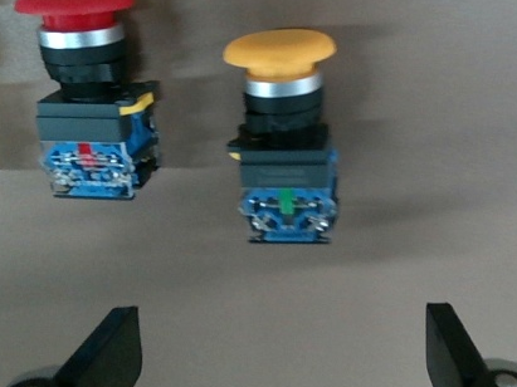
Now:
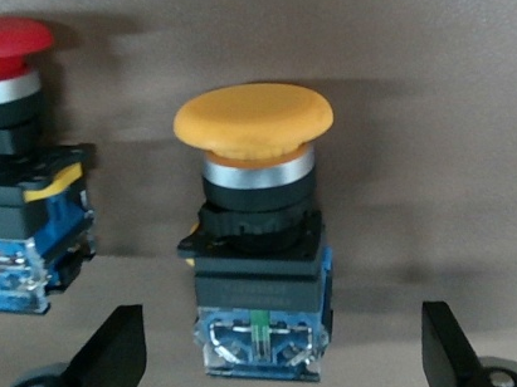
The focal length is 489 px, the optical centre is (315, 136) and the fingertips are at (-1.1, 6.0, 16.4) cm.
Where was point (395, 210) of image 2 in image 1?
[382, 124]
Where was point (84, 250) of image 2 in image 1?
[152, 162]
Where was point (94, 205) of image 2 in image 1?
[159, 128]
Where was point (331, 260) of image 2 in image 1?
[336, 157]
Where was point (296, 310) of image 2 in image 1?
[312, 187]
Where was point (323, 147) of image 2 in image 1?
[330, 74]
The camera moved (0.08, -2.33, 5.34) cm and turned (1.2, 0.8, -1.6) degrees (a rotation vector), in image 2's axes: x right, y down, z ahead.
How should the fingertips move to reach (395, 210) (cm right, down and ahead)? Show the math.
Same point in image 1: (382, 124)
Lens distortion: small
Without the rotation = (382, 124) rotated by (-1.2, -0.8, 1.6) degrees = (375, 136)
Parallax in y = 136 - 210 = -74 px
Pixels from centre = 136 - 136 = 0 px
Depth = (focal length * move down - pixels from centre * move ahead) / parallax = (489 * (-2.33) - 0 * 5.34) / (-74) = (-1139.37 - 0) / (-74) = -1139.37 / (-74) = 15.4 cm
Right of the camera = (x - centre x) * depth / focal length = (395 - 315) * 15.4 / 489 = 2.5 cm
Down from the camera = (y - centre y) * depth / focal length = (210 - 136) * 15.4 / 489 = 2.3 cm
Offset = (right, down, depth) - fingertips = (2.5, 2.3, 15.4) - (-1.1, 6.0, 16.4) = (3.6, -3.7, -1.0) cm
Would the fingertips close on that exact spot? no
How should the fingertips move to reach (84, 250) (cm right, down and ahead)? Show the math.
Same point in image 1: (152, 162)
Lens distortion: small
Without the rotation = (152, 162) rotated by (-1.2, -0.8, 1.6) degrees = (143, 168)
Parallax in y = 168 - 250 = -82 px
Pixels from centre = 168 - 136 = 32 px
Depth = (focal length * move down - pixels from centre * move ahead) / parallax = (489 * (-2.33) - 32 * 5.34) / (-82) = (-1139.37 - 170.88) / (-82) = -1310.25 / (-82) = 16.0 cm
Right of the camera = (x - centre x) * depth / focal length = (84 - 315) * 16.0 / 489 = -7.6 cm
Down from the camera = (y - centre y) * depth / focal length = (250 - 136) * 16.0 / 489 = 3.7 cm
Offset = (right, down, depth) - fingertips = (-7.6, 3.7, 16.0) - (-1.1, 6.0, 16.4) = (-6.5, -2.3, -0.4) cm
Would the fingertips close on that exact spot? no
